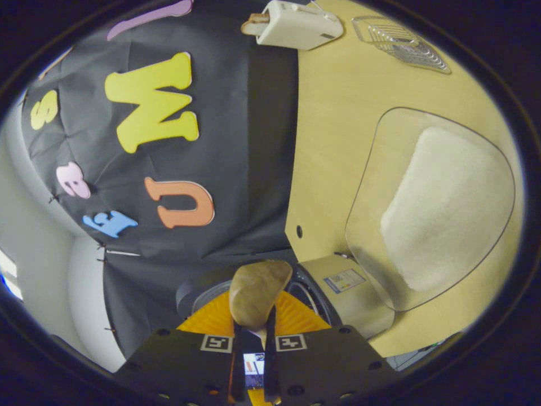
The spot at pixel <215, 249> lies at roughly 0.959 m from the camera.
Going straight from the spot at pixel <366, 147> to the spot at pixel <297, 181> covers 0.377 m.
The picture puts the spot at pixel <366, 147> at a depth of 0.355 m.
